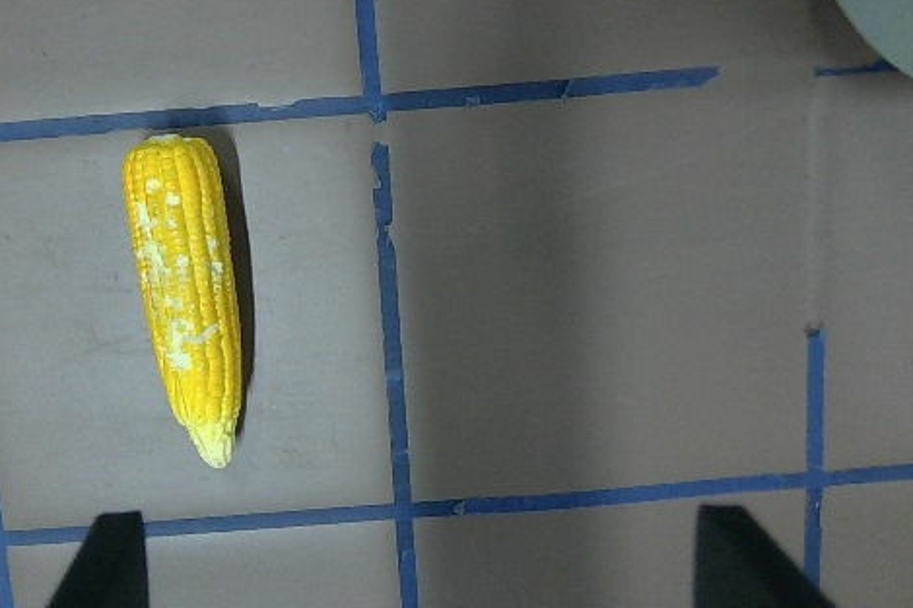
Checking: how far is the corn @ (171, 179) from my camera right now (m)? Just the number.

0.440

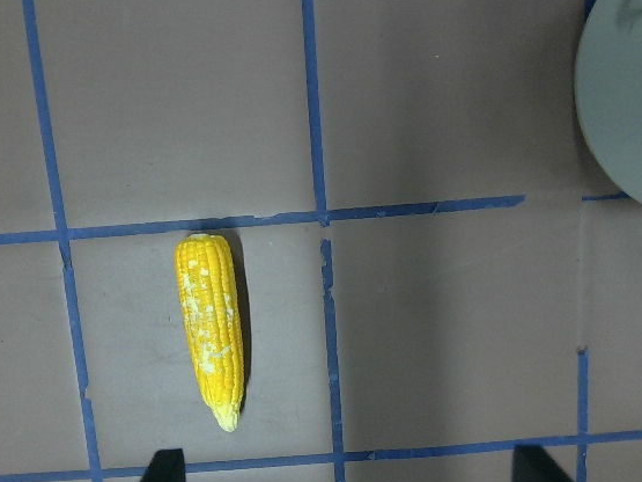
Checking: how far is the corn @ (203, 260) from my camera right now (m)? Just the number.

0.445

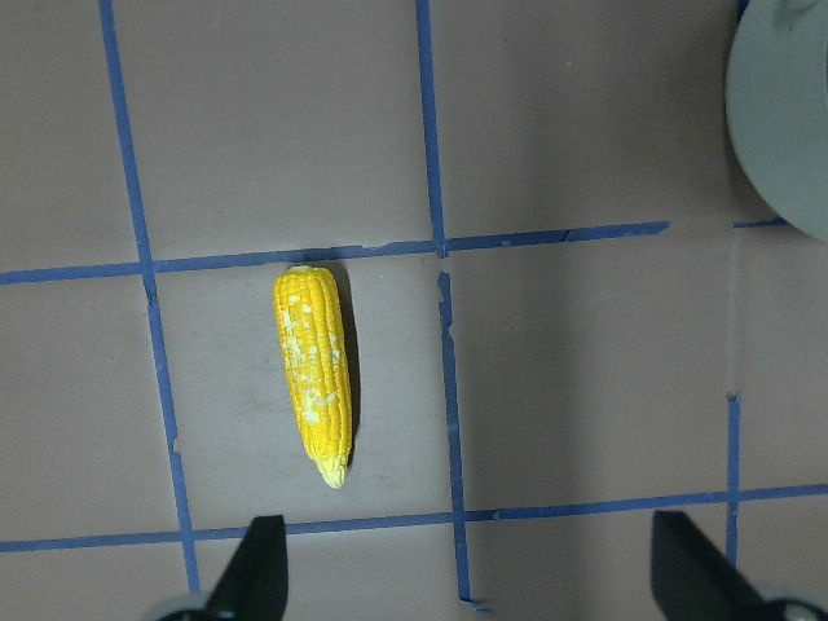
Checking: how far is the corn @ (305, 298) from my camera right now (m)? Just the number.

0.441

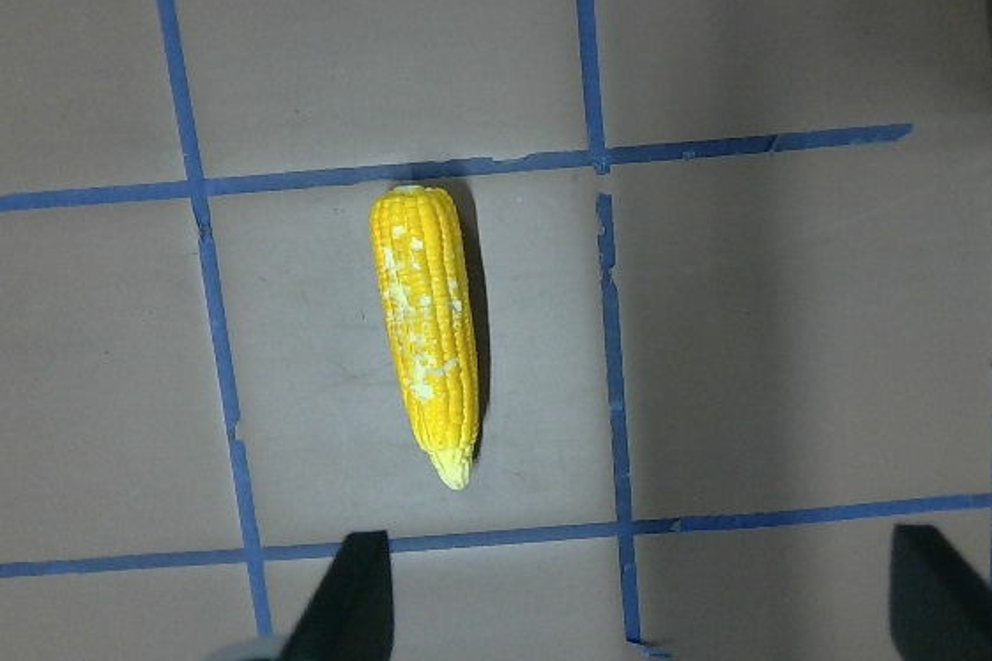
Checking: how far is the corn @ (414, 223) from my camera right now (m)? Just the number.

0.440

